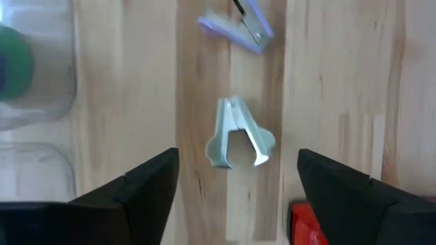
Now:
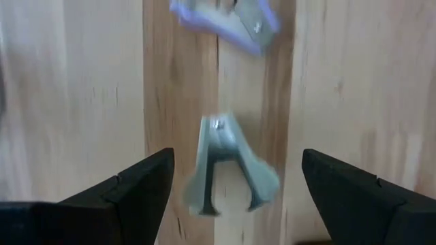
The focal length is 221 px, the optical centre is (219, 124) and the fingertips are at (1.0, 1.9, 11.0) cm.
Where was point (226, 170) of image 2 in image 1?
[236, 136]
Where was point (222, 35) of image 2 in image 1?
[233, 41]
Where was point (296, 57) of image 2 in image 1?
[287, 57]
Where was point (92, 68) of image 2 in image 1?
[140, 67]
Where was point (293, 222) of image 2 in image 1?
[289, 184]
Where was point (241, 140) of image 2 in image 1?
[248, 115]
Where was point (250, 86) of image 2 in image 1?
[253, 78]
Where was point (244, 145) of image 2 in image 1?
[250, 118]
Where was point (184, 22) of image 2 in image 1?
[206, 32]
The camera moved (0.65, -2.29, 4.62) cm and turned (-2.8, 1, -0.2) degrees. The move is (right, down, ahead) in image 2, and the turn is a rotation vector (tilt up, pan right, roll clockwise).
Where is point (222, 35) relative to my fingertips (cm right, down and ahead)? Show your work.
Match in image 1: (233, 41)
Lens distortion: small
Without the rotation = (233, 41) rotated by (2.8, -1, 0.2) degrees = (230, 29)
Shift in x = 230 - 222 = 8 px, too small to triangulate
Depth ≈ 12.8 cm
Right of the camera = (x - centre x) · depth / focal length = (222 - 219) · 12.8 / 221 = 0.2 cm
Down from the camera = (y - centre y) · depth / focal length = (35 - 124) · 12.8 / 221 = -5.2 cm
From the fingertips = (right, down, depth) - fingertips = (0.2, -5.2, 12.8) - (1.0, 1.9, 11.0) = (-0.8, -7.1, 1.8) cm
Between the fingers? no
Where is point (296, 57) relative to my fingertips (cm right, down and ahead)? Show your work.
Match in image 1: (287, 57)
Lens distortion: small
Without the rotation = (287, 57) rotated by (2.8, -1, 0.2) degrees = (284, 46)
Shift in x = 284 - 296 = -12 px
Pixels from centre = 284 - 219 = 65 px
Depth = (focal length · move right - pixels from centre · move ahead) / shift = (221 · 0.65 - 65 · 4.62) / (-12) = (143.65 - 300.3) / (-12) = -156.65 / (-12) = 13.1 cm
Right of the camera = (x - centre x) · depth / focal length = (296 - 219) · 13.1 / 221 = 4.6 cm
Down from the camera = (y - centre y) · depth / focal length = (57 - 124) · 13.1 / 221 = -4.0 cm
From the fingertips = (right, down, depth) - fingertips = (4.6, -4.0, 13.1) - (1.0, 1.9, 11.0) = (3.6, -5.9, 2.1) cm
Between the fingers? no
